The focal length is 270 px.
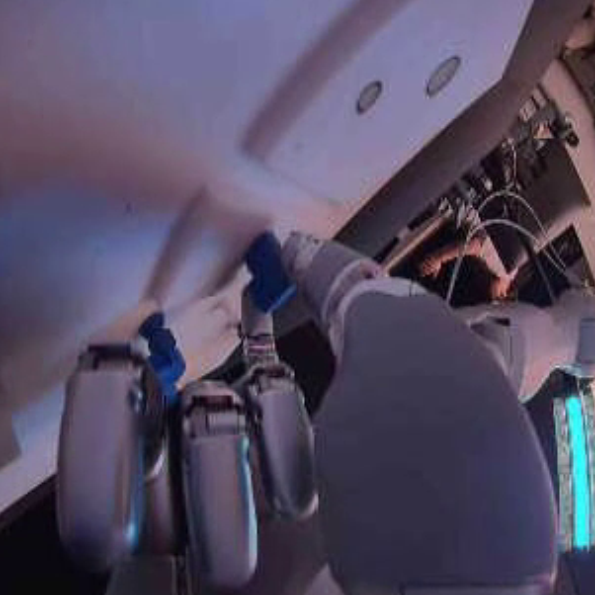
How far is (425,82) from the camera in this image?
0.103 metres

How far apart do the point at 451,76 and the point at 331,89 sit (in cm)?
8.2

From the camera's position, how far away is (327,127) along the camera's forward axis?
3.73 inches

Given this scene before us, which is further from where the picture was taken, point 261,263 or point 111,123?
point 261,263

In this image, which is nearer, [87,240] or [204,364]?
[87,240]

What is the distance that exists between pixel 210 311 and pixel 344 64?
142 millimetres

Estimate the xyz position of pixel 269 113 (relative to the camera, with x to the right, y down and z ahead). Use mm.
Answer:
(-9, -47, 80)

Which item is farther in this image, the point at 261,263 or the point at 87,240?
the point at 261,263

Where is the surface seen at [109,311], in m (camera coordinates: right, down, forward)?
(-0.075, 0.002, 0.093)

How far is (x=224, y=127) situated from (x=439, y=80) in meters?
0.106

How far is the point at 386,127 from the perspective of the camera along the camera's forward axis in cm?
12.3

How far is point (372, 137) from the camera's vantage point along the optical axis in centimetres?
12.3

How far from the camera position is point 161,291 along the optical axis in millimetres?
105

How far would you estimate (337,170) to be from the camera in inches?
5.13

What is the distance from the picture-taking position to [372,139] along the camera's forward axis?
125mm

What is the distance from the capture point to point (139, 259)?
0.290 feet

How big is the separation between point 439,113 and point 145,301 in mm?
190
